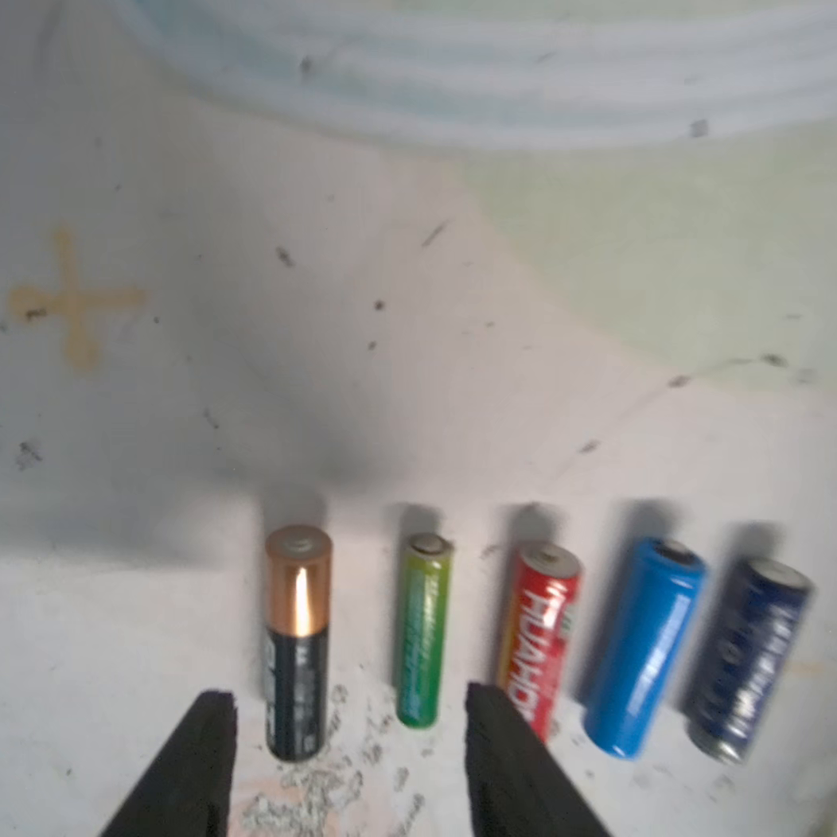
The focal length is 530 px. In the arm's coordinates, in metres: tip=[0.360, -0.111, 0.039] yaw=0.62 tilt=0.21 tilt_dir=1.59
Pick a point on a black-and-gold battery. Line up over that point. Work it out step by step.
Black-and-gold battery: pixel (297, 644)
Where the gripper would land: (337, 591)
Gap right in the image: about -0.010 m
Gap up in the image: about -0.002 m
Image right, in the arm's axes = (cos(yaw), sin(yaw)) = (cos(0.62), sin(0.62)) = (0.814, 0.581)
Image up, in the arm's axes = (-sin(yaw), cos(yaw)) = (-0.581, 0.814)
Move = gap right * image right + gap up * image up = -0.010 * (0.814, 0.581) + (-0.002) * (-0.581, 0.814) = (-0.007, -0.007) m
Goal = tip + move = (0.360, -0.111) + (-0.007, -0.007) = (0.353, -0.118) m
Length of the move = sqrt((-0.007)^2 + (-0.007)^2) = 0.010 m
Already lined up (within 0.02 m)? 0.010 < 0.02, so yes
